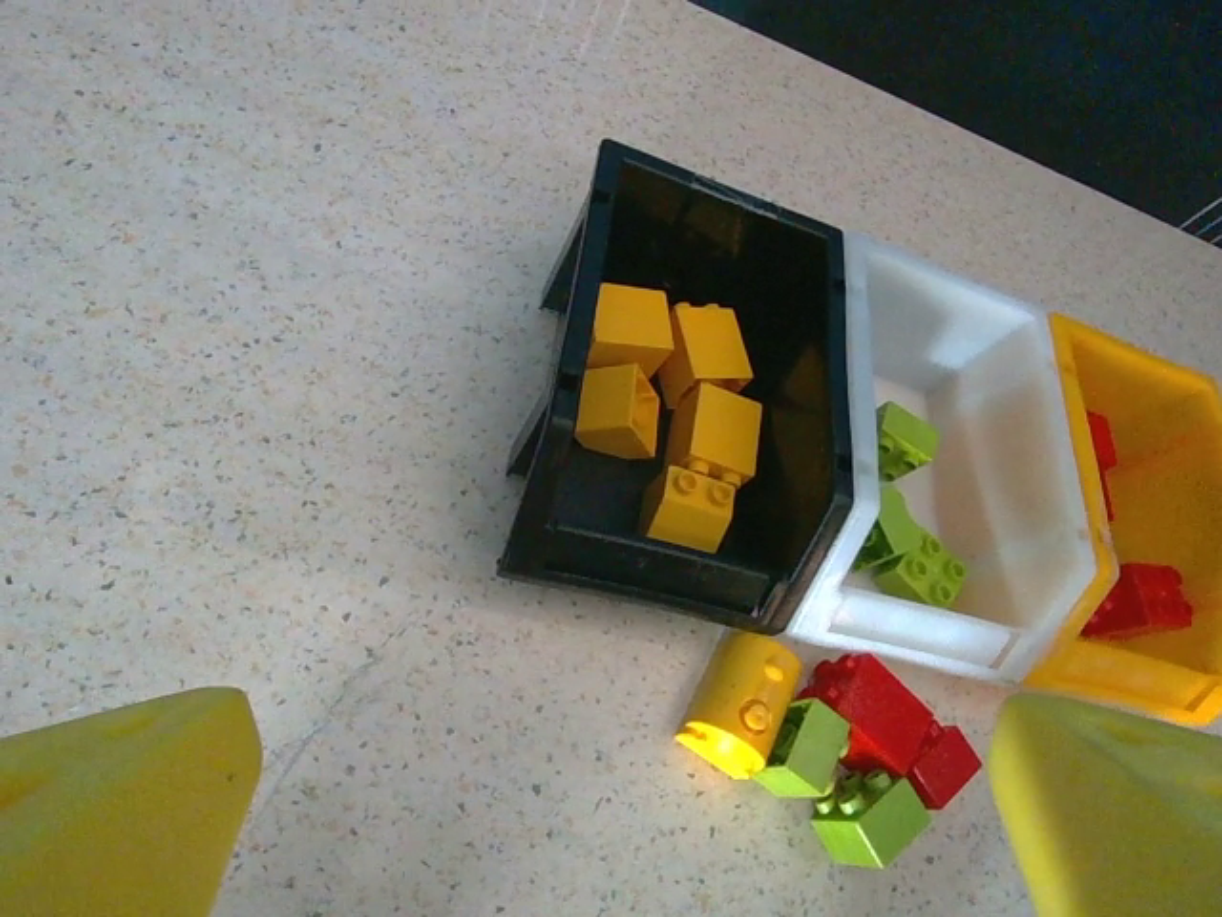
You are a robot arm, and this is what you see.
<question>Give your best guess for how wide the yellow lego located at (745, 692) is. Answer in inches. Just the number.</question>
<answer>1.4</answer>
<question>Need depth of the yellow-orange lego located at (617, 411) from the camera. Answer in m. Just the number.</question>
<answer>0.318</answer>
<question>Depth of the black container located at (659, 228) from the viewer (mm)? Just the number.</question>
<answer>342</answer>
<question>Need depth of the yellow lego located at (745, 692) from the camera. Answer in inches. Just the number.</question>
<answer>11.4</answer>
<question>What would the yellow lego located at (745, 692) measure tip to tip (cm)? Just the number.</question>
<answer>5.4</answer>
